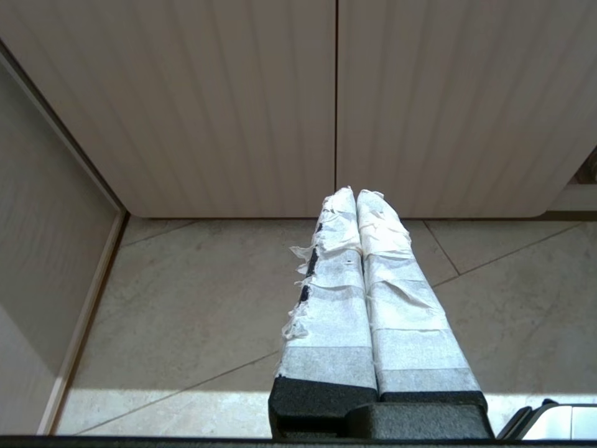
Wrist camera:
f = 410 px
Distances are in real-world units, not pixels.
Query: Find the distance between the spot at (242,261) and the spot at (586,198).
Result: Approx. 0.733 m
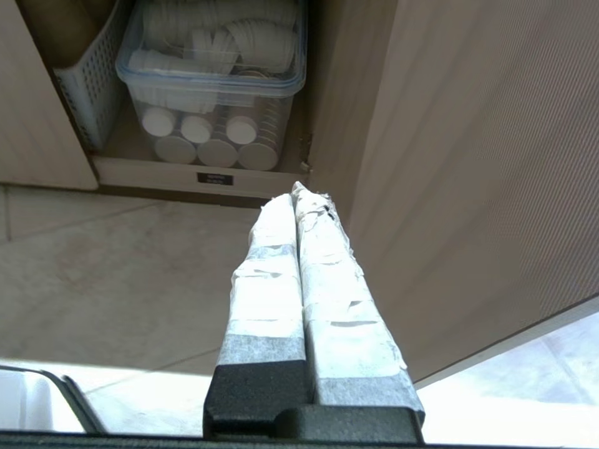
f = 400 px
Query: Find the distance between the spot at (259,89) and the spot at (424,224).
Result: Approx. 0.429 m
